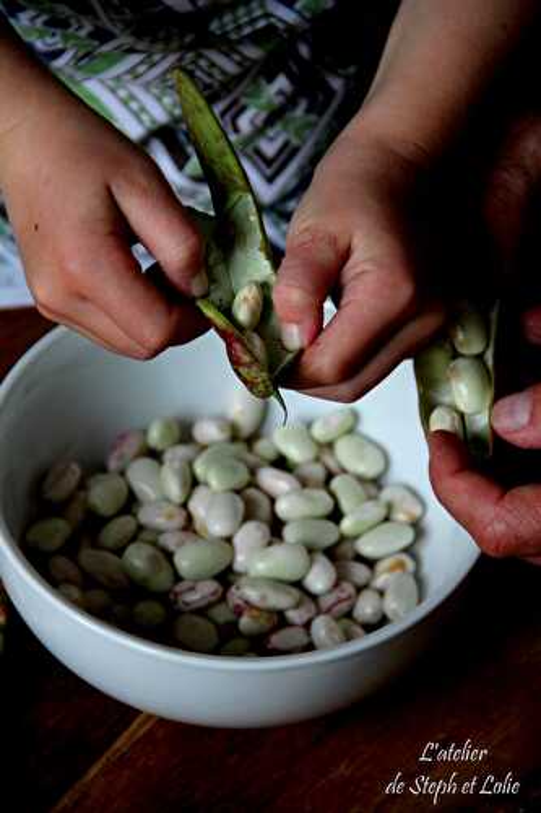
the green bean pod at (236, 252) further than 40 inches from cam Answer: no
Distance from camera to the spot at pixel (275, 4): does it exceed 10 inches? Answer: yes
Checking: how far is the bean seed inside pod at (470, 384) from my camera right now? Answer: 21.4 inches
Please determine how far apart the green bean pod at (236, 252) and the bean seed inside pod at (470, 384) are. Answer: 3.6 inches
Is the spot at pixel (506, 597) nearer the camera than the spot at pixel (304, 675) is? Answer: no
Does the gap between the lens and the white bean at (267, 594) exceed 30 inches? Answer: no
